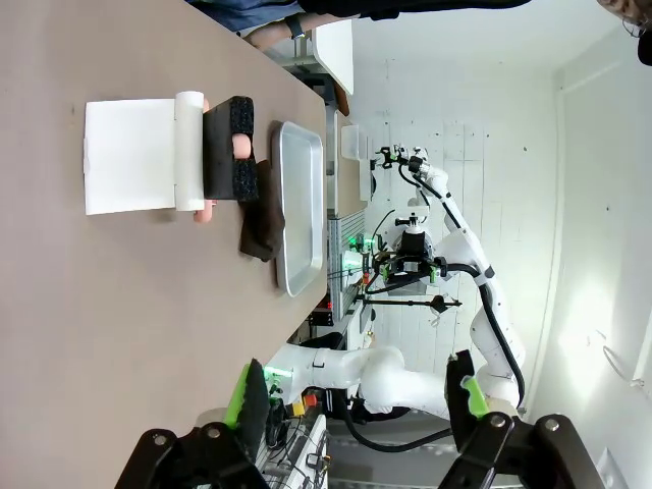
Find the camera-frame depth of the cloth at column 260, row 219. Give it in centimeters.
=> 58.7 centimeters
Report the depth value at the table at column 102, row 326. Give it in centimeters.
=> 30.3 centimeters
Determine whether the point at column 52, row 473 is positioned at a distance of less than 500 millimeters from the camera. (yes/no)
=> yes
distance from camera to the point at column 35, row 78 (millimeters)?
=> 204 millimeters
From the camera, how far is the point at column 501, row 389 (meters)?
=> 0.821 meters
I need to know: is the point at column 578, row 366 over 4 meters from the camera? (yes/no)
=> no
